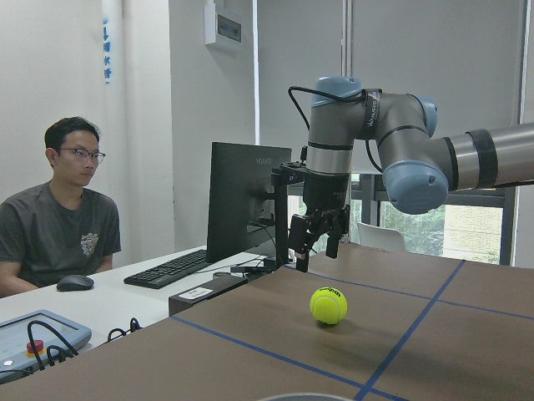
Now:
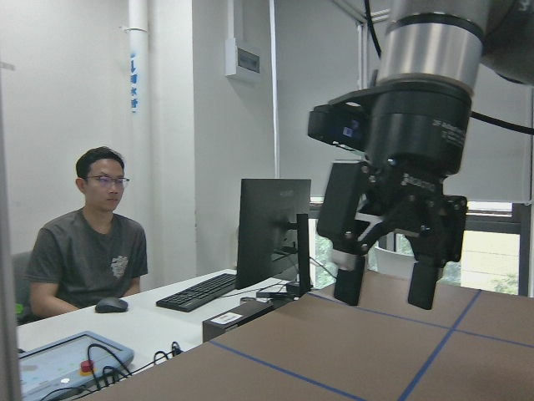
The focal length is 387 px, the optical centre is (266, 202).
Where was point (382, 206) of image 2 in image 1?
moved
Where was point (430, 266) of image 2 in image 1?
moved
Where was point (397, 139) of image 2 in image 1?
moved
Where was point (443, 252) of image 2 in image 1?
moved
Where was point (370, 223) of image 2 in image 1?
moved
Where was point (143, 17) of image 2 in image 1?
out of view
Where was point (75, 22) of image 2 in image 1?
out of view
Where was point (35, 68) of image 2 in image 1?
out of view
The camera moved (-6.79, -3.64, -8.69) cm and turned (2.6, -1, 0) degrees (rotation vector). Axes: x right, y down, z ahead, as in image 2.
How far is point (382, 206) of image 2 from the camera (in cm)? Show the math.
Same point in image 1: it moved, so can't triangulate
Depth ≈ 29.6 cm
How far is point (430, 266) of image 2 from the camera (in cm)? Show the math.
Same point in image 1: it moved, so can't triangulate
Depth ≈ 32.9 cm
